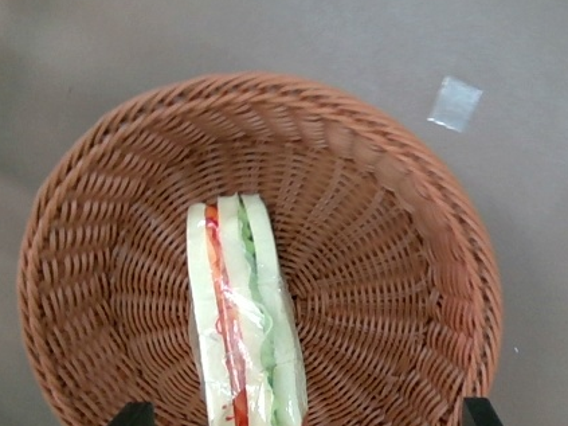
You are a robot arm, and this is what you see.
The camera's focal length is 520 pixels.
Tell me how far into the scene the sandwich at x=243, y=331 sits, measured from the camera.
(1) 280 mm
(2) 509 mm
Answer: (1)
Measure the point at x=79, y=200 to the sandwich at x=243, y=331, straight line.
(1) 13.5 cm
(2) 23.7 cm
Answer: (1)
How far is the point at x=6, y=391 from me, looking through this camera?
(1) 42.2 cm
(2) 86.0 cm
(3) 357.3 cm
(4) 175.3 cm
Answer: (1)
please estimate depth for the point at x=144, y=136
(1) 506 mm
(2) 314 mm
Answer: (2)
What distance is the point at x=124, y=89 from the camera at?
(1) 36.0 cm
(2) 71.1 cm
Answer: (1)
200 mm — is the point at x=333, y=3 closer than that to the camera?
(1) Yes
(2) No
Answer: (2)
